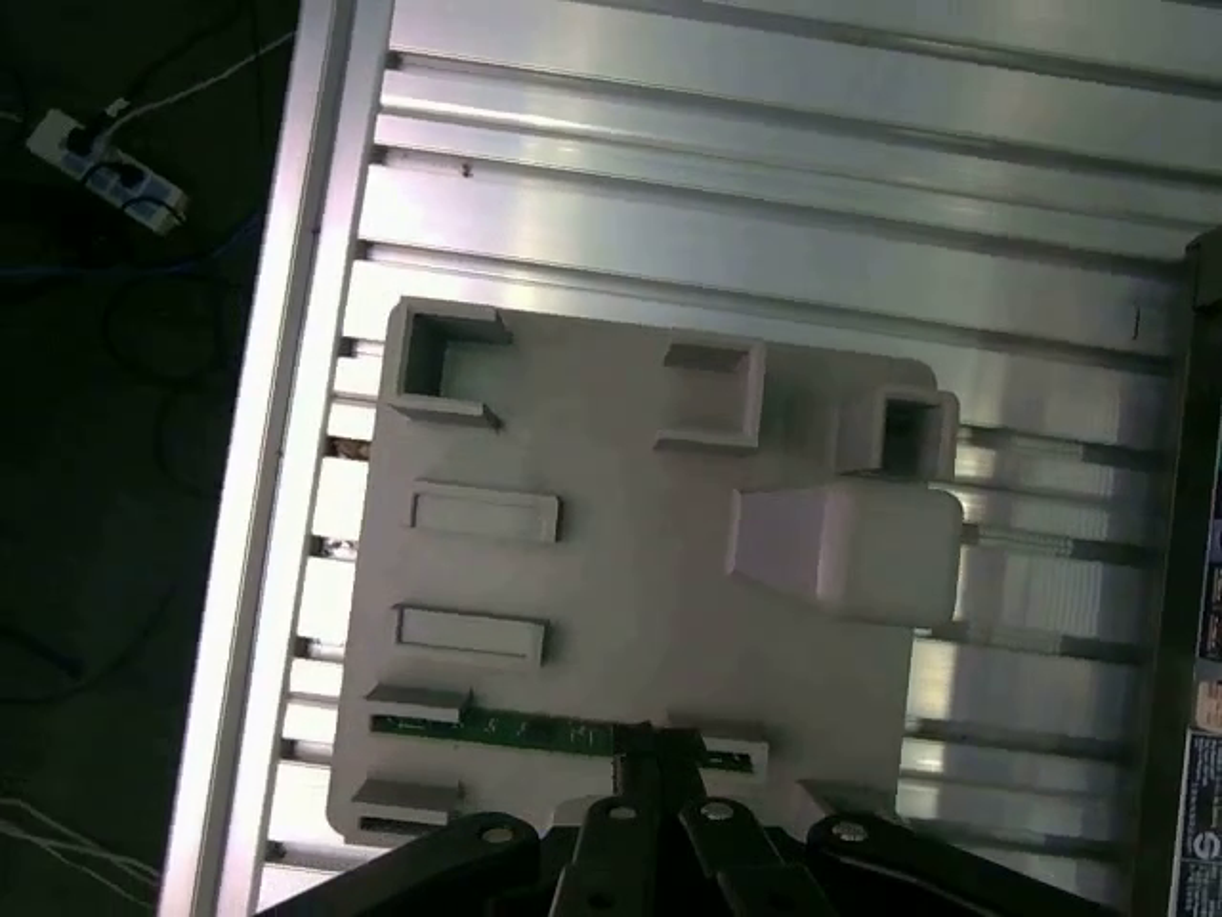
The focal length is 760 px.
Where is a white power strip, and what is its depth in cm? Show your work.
Pixel: (155, 201)
Endpoints: (39, 127), (179, 218)
Apparent size = sqrt((179 - 39)^2 + (218 - 127)^2) = 167 px
True size: about 23.8 cm
Distance from the camera = focal length * true size / apparent size = 760 * 23.8 / 167 = 108.3 cm
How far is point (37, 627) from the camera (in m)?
1.10
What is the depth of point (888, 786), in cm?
29.5
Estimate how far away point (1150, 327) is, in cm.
30.8
